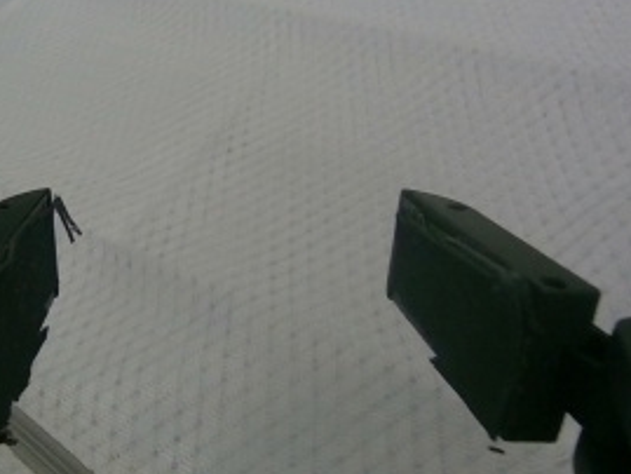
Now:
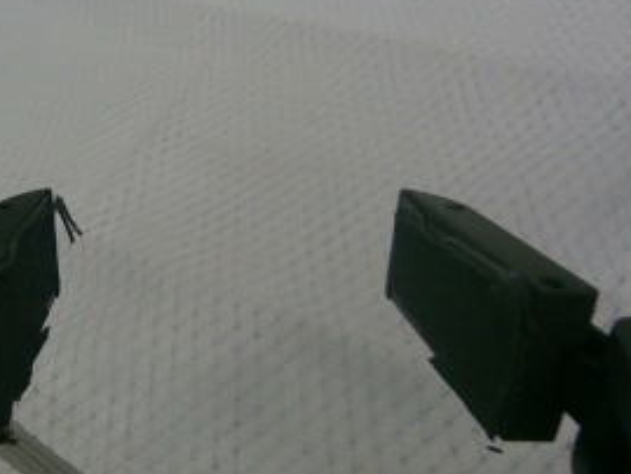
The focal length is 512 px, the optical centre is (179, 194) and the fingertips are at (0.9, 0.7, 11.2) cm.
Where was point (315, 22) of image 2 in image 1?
[392, 28]
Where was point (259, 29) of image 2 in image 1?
[329, 34]
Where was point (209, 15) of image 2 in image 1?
[275, 17]
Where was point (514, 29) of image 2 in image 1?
[621, 40]
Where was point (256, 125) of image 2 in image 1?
[327, 139]
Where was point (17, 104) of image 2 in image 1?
[72, 107]
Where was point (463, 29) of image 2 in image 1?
[559, 39]
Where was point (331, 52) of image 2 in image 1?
[410, 62]
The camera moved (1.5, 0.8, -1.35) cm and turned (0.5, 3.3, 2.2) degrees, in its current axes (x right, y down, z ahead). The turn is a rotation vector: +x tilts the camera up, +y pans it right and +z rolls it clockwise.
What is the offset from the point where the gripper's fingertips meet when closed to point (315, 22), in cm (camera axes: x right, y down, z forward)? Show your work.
Match in image 1: (392, 28)
Lens distortion: small
Without the rotation = (392, 28) rotated by (-0.5, -3.3, -2.2) degrees = (351, 29)
Shift in x = 351 - 315 = 36 px
Pixels from centre = 351 - 179 = 172 px
Depth = (focal length * move right - pixels from centre * move ahead) / shift = (512 * 1.5 - 172 * (-1.35)) / 36 = (768 - (-232.2)) / 36 = 1000.2 / 36 = 27.8 cm
Right of the camera = (x - centre x) * depth / focal length = (315 - 179) * 27.8 / 512 = 7.4 cm
Down from the camera = (y - centre y) * depth / focal length = (22 - 194) * 27.8 / 512 = -9.3 cm
Offset = (right, down, depth) - fingertips = (7.4, -9.3, 27.8) - (0.9, 0.7, 11.2) = (6.5, -10.0, 16.6) cm
Would the fingertips close on that exact spot? no
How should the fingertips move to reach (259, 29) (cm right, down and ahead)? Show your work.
Match in image 1: (329, 34)
Lens distortion: small
Without the rotation = (329, 34) rotated by (-0.5, -3.3, -2.2) degrees = (291, 36)
Shift in x = 291 - 259 = 32 px
Pixels from centre = 291 - 179 = 112 px
Depth = (focal length * move right - pixels from centre * move ahead) / shift = (512 * 1.5 - 112 * (-1.35)) / 32 = (768 - (-151.2)) / 32 = 919.2 / 32 = 28.7 cm
Right of the camera = (x - centre x) * depth / focal length = (259 - 179) * 28.7 / 512 = 4.5 cm
Down from the camera = (y - centre y) * depth / focal length = (29 - 194) * 28.7 / 512 = -9.2 cm
Offset = (right, down, depth) - fingertips = (4.5, -9.2, 28.7) - (0.9, 0.7, 11.2) = (3.6, -9.9, 17.5) cm
Would the fingertips close on that exact spot? no
